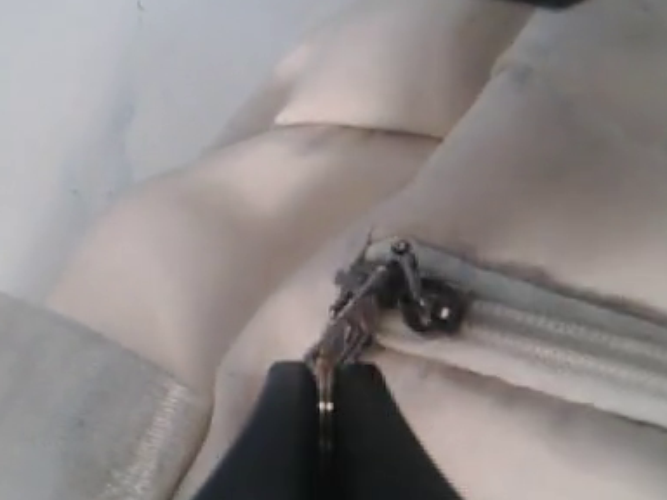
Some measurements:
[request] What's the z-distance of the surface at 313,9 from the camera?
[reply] 0.364m
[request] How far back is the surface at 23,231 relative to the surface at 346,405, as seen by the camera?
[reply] 0.251m
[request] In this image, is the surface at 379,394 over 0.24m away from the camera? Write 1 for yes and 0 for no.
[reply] 0
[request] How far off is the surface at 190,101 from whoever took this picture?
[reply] 0.360m
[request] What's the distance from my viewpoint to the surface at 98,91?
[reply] 0.370m
